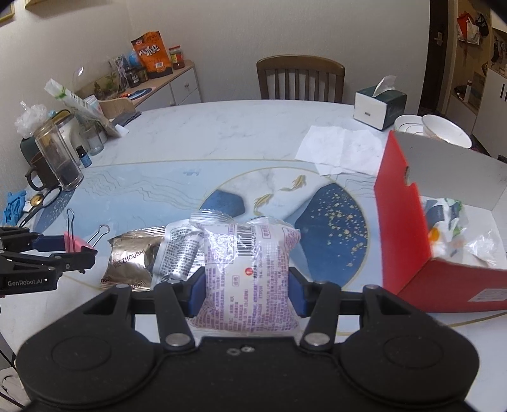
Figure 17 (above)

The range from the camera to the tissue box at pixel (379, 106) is 42.6 centimeters.
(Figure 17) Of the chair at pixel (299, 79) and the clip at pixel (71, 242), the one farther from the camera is the chair.
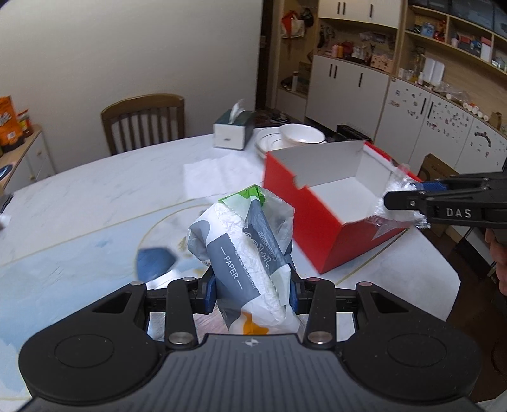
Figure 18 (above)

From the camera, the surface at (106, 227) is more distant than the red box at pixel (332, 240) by 9.6 centimeters.
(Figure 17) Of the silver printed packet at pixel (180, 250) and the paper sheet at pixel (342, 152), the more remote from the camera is the paper sheet.
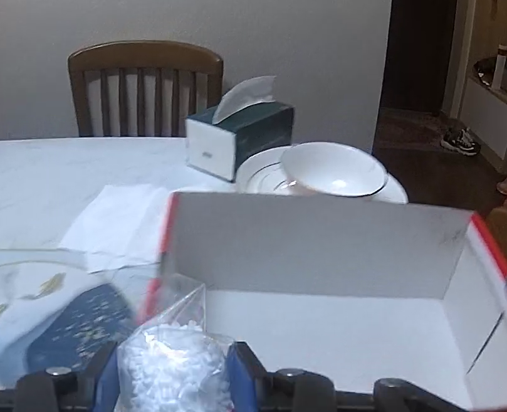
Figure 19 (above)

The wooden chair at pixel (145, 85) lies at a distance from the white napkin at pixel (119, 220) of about 87.6 centimeters.
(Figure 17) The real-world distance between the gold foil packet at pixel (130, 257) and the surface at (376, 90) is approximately 56.0 centimeters.
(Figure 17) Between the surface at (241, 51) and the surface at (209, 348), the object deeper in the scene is the surface at (241, 51).
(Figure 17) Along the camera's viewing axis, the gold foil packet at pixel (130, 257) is 25.5 centimeters out.
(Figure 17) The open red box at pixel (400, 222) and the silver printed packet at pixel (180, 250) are 24.0 centimeters apart.
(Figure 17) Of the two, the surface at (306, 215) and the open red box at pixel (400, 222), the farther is the surface at (306, 215).
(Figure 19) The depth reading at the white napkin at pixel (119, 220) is 53.2 centimeters.
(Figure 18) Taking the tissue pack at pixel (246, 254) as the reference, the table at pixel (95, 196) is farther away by 34.1 centimeters.
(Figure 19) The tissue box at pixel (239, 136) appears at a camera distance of 60.1 centimeters.
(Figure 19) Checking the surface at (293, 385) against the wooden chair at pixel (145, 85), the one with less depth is the surface at (293, 385).
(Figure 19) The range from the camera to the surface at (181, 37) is 126.0 centimeters.
